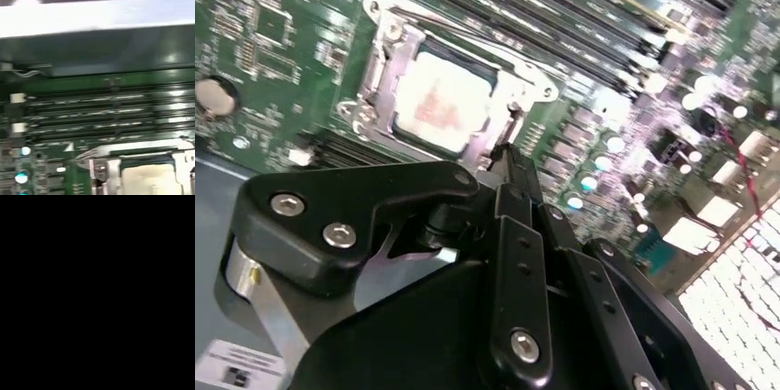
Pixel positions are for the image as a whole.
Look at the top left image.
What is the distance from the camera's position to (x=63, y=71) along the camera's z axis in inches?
7.76

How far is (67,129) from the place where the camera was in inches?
8.19

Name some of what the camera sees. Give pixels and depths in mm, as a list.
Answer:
- cpu (150,191): 203 mm

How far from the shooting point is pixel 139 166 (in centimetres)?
20.4

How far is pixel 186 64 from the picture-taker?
8.16 inches

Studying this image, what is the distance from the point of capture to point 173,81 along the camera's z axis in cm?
21.5

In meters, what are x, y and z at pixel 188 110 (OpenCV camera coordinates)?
(0.070, 0.010, 0.214)

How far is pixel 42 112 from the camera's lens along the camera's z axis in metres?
0.205

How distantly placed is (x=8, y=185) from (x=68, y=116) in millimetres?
69

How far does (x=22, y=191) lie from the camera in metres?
0.202

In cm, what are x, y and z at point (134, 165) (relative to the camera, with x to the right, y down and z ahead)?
(2.7, 5.0, 20.4)

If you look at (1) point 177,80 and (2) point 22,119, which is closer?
(2) point 22,119

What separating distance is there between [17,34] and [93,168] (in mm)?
160

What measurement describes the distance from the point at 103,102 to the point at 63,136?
3.9 centimetres

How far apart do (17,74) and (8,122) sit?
1.61 inches

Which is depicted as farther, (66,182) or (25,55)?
(66,182)

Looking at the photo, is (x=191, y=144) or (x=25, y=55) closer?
(x=25, y=55)

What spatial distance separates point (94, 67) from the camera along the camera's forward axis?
191 millimetres
